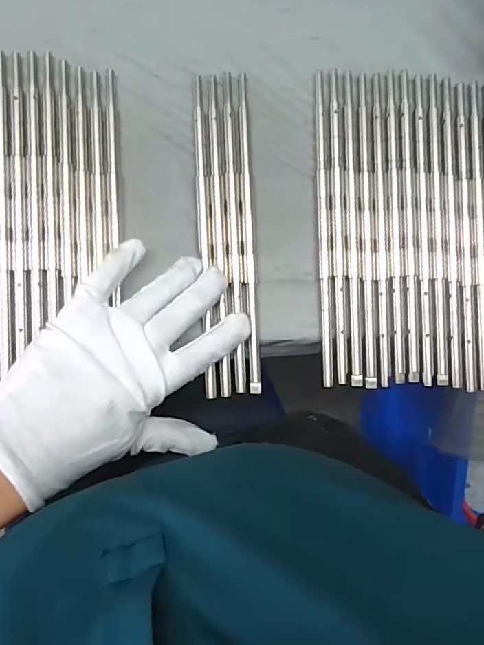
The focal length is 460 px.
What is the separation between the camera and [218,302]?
304mm

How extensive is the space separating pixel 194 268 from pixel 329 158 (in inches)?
4.73

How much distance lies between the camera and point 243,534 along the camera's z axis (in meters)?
0.19

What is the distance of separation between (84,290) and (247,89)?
17.5 centimetres

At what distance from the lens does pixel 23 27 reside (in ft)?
0.99

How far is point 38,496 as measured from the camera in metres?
0.23

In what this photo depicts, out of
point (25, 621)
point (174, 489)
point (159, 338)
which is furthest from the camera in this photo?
point (159, 338)

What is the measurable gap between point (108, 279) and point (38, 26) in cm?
18.0

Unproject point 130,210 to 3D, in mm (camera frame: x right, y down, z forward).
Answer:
(-74, -74, 303)

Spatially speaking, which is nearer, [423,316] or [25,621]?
[25,621]

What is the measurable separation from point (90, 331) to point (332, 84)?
0.23 meters

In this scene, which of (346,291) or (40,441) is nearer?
(40,441)

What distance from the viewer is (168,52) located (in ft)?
1.02

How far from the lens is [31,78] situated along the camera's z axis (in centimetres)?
30.0

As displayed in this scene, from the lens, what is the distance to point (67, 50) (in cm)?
30.4

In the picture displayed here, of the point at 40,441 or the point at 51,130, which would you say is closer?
the point at 40,441

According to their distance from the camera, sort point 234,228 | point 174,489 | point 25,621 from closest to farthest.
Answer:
1. point 25,621
2. point 174,489
3. point 234,228

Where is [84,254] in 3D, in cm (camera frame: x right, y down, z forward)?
(-10.2, -4.4, 29.8)

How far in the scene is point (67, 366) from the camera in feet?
0.81

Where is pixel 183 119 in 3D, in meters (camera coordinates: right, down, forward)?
(-0.039, -0.137, 0.310)

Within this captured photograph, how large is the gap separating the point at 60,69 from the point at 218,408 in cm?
29.4

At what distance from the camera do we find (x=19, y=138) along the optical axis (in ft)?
0.97

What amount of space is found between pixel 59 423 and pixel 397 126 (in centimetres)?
28.7
